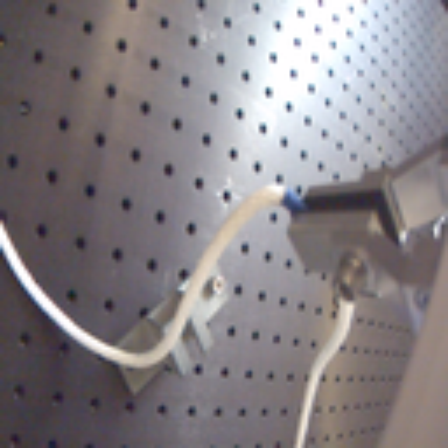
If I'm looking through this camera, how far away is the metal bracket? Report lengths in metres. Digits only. 0.223
